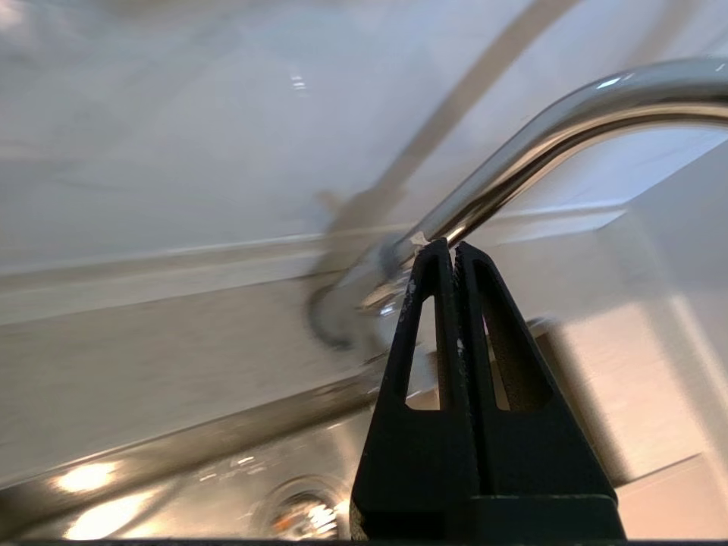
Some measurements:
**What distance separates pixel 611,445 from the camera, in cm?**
about 50 centimetres

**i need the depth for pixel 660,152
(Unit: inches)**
about 20 inches

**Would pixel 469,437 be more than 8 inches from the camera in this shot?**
no

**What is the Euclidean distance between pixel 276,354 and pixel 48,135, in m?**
about 0.21 metres

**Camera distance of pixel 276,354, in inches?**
about 15 inches

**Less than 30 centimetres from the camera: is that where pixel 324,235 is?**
no

